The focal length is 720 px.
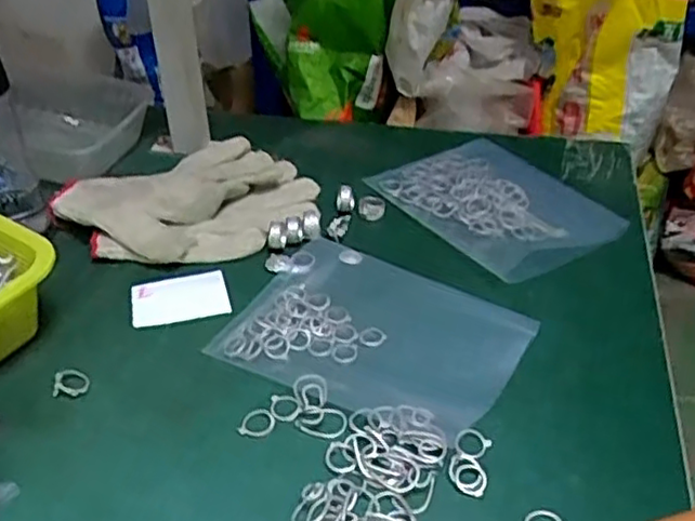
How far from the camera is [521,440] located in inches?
17.81

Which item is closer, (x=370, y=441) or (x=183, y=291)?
(x=370, y=441)

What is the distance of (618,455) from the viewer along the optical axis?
17.65 inches

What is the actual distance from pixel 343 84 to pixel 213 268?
1.20 metres

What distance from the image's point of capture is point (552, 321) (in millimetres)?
539

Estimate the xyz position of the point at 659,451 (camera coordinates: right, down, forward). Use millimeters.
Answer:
(195, 119, 450)

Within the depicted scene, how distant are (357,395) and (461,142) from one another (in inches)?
14.52

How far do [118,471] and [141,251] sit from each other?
21.5cm

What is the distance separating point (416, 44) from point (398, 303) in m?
1.18

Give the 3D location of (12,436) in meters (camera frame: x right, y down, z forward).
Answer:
(-0.218, 0.114, 0.468)

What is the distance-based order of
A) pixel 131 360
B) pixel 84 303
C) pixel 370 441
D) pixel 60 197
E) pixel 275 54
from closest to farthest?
pixel 370 441
pixel 131 360
pixel 84 303
pixel 60 197
pixel 275 54

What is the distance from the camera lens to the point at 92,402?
489 millimetres

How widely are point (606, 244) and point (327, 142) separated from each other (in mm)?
328

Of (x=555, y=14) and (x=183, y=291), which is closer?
(x=183, y=291)

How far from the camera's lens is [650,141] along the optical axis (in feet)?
5.24

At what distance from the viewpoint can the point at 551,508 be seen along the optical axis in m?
0.41

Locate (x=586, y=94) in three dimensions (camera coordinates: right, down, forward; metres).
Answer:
(0.513, -0.357, 1.546)

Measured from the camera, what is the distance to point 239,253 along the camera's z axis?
1.994 ft

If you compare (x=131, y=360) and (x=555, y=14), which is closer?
(x=131, y=360)

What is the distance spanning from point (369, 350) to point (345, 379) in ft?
0.12

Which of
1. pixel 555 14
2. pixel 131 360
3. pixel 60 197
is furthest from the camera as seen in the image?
pixel 555 14

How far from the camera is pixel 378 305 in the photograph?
0.55 meters

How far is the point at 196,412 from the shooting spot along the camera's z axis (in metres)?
0.48
